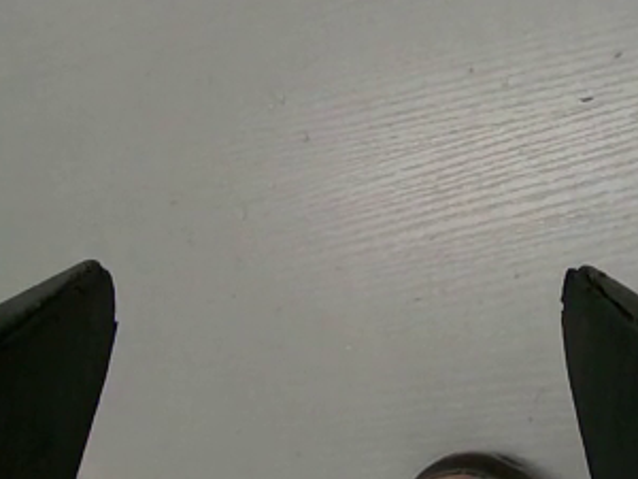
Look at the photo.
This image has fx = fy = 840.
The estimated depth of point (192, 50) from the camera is 0.41 meters.
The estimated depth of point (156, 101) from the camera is 0.42 meters.
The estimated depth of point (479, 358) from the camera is 0.35 meters.
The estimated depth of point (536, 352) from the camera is 0.34 meters.
